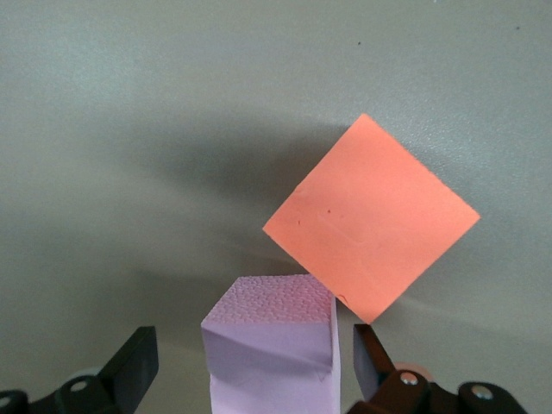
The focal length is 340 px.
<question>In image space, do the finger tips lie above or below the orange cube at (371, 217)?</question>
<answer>below</answer>
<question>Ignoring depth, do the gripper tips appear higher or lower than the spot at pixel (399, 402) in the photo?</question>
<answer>higher</answer>
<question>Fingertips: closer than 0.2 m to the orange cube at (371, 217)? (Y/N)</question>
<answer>Y</answer>
